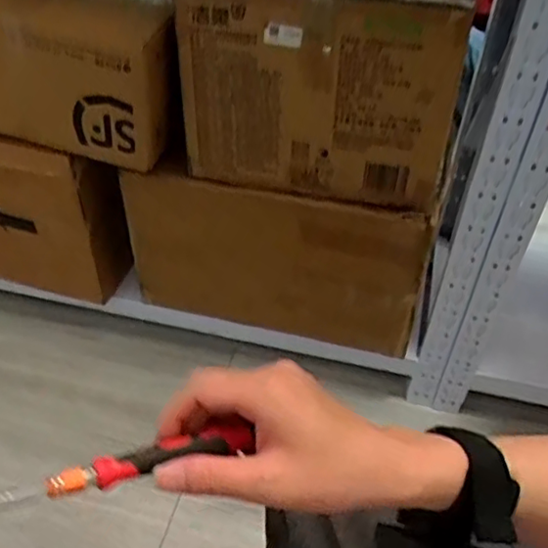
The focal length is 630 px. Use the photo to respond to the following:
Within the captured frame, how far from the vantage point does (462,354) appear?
1116mm

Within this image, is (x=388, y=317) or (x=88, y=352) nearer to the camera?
(x=388, y=317)

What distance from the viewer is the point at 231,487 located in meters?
0.315

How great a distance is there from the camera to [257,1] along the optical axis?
0.795 meters

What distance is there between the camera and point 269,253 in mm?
1081

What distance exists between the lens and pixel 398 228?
0.948m

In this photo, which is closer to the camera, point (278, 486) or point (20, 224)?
point (278, 486)

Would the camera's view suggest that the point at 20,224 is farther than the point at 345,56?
Yes

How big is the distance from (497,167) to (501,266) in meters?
0.192

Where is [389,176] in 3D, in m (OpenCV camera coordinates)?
(0.169, -0.142, 0.923)

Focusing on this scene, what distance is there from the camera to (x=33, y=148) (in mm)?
999

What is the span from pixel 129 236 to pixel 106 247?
0.177ft

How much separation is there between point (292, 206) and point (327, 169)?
0.315ft

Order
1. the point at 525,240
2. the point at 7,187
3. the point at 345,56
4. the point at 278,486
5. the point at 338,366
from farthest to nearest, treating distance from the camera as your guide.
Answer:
the point at 338,366 > the point at 7,187 > the point at 525,240 > the point at 345,56 > the point at 278,486

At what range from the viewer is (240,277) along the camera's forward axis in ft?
3.764

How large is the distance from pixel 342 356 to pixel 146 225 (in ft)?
1.457

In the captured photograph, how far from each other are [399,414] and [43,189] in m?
0.817

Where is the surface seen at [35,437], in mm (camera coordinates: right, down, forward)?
(-441, 304, 1154)

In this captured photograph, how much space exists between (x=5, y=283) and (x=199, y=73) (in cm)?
66.7

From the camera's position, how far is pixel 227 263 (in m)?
1.127

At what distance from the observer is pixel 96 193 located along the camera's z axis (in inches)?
41.16

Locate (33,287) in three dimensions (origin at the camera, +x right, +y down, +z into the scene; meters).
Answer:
(-0.476, 0.026, 1.240)

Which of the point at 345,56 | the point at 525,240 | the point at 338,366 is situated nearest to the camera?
the point at 345,56
